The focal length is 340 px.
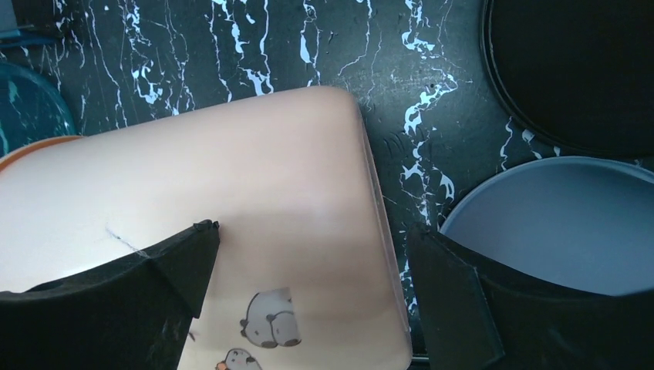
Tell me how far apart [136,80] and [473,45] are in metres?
0.352

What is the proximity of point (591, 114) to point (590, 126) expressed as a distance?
1.0 cm

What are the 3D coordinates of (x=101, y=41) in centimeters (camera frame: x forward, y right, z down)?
(36.8, -25.2, -16.4)

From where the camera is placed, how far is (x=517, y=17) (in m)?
0.280

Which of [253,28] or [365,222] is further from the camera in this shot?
[253,28]

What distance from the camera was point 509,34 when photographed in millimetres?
284

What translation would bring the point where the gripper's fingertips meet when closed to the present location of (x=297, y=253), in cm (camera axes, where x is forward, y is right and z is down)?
(0.3, -0.6, 1.2)

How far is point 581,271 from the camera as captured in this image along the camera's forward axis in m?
0.323

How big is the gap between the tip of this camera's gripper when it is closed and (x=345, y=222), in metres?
0.016

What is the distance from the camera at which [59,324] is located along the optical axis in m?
0.061

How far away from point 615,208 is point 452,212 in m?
0.145

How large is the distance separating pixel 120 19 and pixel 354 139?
1.154ft

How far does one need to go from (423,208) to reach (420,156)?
0.174ft

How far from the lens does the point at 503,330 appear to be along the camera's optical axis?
69 mm

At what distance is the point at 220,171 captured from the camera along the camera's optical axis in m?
0.155

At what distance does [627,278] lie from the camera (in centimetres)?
31.5

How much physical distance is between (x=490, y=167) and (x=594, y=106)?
9.5 centimetres

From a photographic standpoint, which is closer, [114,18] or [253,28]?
[253,28]

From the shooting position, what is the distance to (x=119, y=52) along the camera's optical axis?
0.367 m

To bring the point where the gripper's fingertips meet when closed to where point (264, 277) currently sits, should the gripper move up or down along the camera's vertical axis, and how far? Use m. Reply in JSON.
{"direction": "down", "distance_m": 0.024}

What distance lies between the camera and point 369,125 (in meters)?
0.333

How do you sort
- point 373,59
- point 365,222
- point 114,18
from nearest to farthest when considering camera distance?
point 365,222
point 373,59
point 114,18

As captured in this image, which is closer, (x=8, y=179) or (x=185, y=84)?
(x=8, y=179)

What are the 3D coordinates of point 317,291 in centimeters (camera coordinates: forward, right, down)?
(15.2, -0.5, 4.7)

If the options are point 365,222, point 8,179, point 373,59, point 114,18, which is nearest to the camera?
point 365,222

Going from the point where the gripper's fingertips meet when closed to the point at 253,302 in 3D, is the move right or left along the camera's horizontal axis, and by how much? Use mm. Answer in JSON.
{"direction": "left", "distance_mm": 27}

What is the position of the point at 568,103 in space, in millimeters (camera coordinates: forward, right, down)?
(286, 208, -73)
